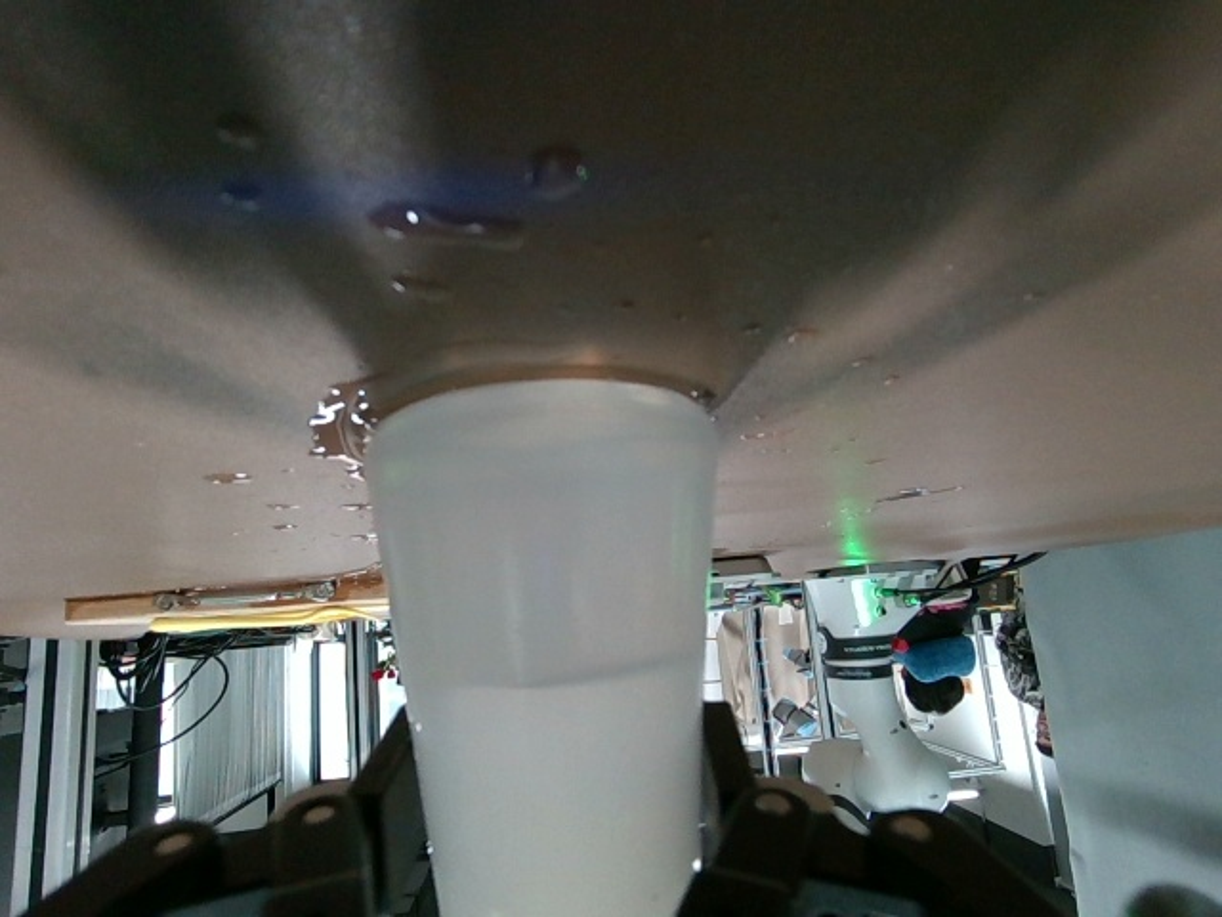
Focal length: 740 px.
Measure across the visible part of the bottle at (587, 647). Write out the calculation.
Real size ≈ 5.5 cm
Edges: (398, 647), (703, 647)
Size in the image = 703 - 398 = 305 px
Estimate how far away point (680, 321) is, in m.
0.106
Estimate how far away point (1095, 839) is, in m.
1.825
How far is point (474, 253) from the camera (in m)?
0.081
